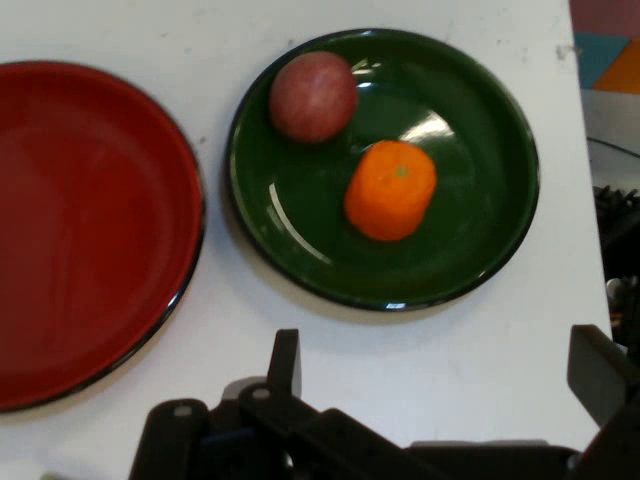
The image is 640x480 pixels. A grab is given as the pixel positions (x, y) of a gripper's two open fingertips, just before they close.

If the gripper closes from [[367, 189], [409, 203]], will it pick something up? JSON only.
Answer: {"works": false, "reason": "too_narrow"}

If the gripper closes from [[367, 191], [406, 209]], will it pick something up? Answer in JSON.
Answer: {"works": false, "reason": "too_narrow"}

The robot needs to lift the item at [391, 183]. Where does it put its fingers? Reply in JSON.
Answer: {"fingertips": [[338, 177], [439, 214]]}

